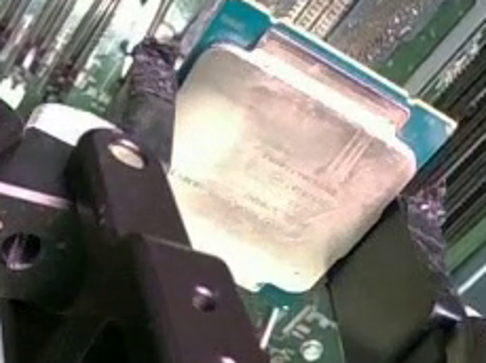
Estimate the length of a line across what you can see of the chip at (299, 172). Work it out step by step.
Physical size ≈ 4.2 cm
Endpoints: (176, 95), (375, 220)
Apparent size = √((375 - 176)² + (220 - 95)²) = 235 px
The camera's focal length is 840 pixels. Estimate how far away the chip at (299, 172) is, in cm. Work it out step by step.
Distance = focal length × physical size / apparent size = 840 × 4.2 / 235 = 15.0 cm
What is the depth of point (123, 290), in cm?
8.7
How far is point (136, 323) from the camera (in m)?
0.08
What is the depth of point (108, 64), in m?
0.23
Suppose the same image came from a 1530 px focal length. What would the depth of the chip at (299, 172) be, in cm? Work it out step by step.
Distance = focal length × physical size / apparent size = 1530 × 4.2 / 235 = 27.3 cm
